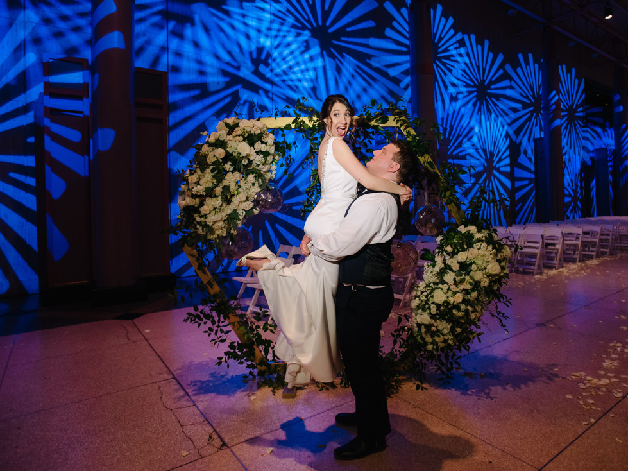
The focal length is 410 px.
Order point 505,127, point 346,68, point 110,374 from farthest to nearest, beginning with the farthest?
point 505,127
point 346,68
point 110,374

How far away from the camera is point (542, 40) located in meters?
15.2

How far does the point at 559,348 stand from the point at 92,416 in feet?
11.8

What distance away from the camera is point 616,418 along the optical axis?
2341 mm

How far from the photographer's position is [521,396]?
8.70 ft

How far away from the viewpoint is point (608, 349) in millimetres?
3454

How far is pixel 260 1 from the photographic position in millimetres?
8656

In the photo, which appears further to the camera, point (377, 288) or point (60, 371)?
point (60, 371)

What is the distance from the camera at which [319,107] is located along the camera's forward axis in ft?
31.1

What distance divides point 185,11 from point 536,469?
8675 millimetres

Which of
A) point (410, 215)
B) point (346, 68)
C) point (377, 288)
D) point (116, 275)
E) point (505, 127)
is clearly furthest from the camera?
point (505, 127)

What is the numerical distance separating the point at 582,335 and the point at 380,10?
10.1m

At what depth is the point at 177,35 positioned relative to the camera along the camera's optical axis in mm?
7657

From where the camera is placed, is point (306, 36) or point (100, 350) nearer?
point (100, 350)

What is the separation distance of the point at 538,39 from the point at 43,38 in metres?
16.5

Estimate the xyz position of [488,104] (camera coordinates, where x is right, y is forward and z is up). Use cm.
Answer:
(590, 1383, 444)

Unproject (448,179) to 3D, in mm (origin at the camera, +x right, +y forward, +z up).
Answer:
(940, 2864, 394)

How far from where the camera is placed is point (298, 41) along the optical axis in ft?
30.4

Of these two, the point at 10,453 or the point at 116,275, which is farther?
the point at 116,275

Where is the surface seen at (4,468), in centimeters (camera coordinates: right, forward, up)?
(-151, 196, -114)

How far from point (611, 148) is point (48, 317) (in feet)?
76.5

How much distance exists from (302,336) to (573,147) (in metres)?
19.3

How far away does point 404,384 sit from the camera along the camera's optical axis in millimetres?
2891
